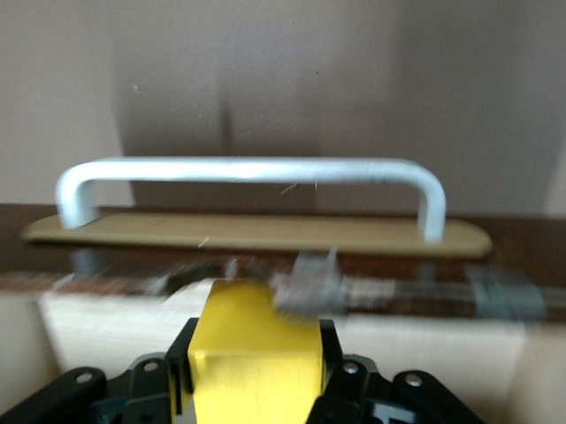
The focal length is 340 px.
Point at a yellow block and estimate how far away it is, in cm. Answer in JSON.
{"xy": [256, 362], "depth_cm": 11.8}
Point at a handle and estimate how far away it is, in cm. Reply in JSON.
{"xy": [252, 170], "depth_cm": 14.4}
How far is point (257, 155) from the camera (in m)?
0.300
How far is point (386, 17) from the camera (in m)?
0.247
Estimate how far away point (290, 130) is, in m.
0.288
